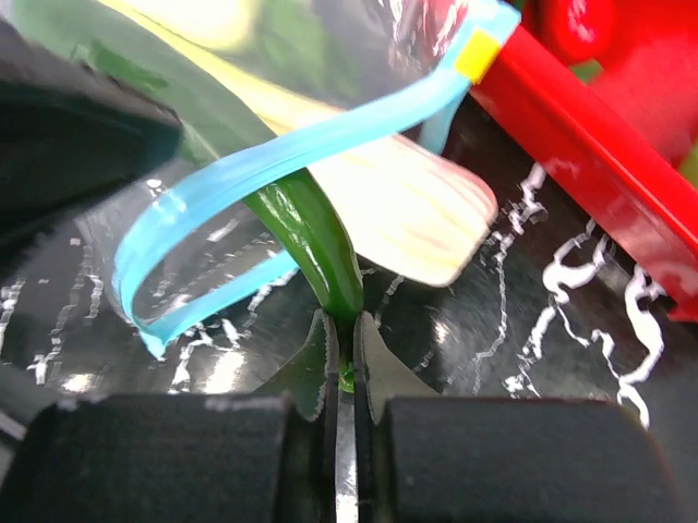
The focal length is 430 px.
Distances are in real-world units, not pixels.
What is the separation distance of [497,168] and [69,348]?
26.1cm

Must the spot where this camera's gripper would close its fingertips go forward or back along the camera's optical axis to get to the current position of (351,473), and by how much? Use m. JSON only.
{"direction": "back", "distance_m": 0.060}

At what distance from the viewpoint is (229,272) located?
23.7 centimetres

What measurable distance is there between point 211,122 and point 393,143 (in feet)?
0.33

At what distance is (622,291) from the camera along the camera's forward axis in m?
0.21

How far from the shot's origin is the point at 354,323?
0.13m

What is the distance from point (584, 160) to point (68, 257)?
277mm

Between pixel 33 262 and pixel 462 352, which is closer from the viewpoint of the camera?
pixel 462 352

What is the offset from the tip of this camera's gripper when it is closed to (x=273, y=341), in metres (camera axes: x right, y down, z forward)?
(-0.041, 0.021, 0.081)

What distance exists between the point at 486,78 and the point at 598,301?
0.400 feet

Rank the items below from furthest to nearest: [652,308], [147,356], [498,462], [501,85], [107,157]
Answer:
1. [147,356]
2. [652,308]
3. [501,85]
4. [107,157]
5. [498,462]

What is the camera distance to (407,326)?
0.22 meters

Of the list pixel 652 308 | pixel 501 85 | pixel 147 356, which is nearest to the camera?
pixel 501 85

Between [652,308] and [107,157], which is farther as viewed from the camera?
[652,308]

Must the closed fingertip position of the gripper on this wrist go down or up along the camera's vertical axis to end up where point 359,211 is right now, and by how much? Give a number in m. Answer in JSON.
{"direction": "up", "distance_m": 0.044}

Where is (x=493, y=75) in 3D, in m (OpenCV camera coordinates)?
(0.061, -0.082, 0.183)

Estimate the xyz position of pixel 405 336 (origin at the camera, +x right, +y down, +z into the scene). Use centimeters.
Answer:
(2.7, 3.6, 22.3)

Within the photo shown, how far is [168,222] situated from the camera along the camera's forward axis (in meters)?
0.11

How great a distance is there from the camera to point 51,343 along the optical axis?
24.6 cm

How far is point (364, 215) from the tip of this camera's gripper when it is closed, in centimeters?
6.2

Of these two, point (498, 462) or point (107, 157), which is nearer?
point (498, 462)

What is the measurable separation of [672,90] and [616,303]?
0.11m

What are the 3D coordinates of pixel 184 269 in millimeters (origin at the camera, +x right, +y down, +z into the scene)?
(-94, 2, 239)

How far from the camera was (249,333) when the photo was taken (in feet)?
0.76

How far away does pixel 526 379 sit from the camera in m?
0.21

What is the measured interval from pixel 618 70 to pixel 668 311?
0.411 feet

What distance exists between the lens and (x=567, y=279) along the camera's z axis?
8.50 inches
